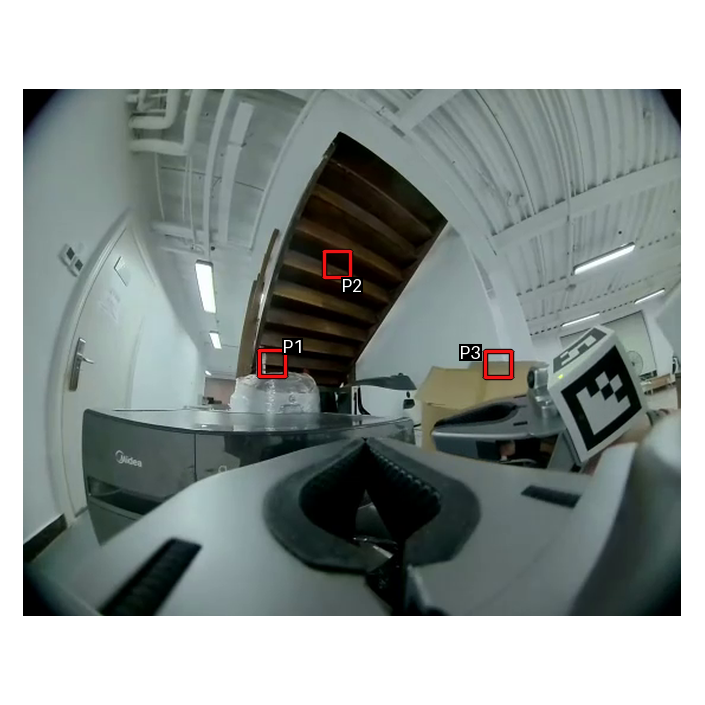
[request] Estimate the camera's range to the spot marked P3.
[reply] 40.6in
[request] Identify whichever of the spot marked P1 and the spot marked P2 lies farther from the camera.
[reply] The spot marked P1
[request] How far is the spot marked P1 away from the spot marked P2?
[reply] 48.0in
